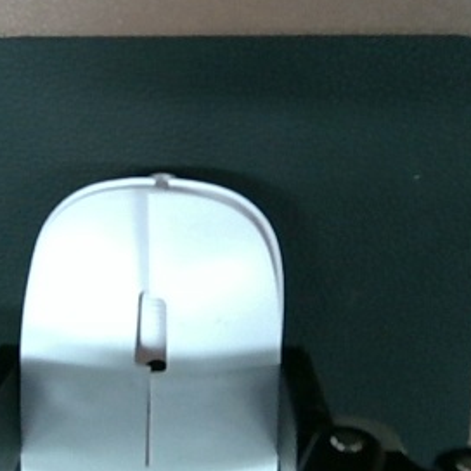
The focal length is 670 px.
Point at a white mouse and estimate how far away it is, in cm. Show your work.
Position in the image: (154, 293)
Edge pixels: (21, 366), (277, 366)
Apparent size = 277 - 21 = 256 px
True size ≈ 5.3 cm
Depth = focal length · true size / apparent size = 670 · 5.3 / 256 = 13.9 cm
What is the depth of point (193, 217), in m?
0.133
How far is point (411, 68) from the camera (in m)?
0.152
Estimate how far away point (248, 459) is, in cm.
14.3
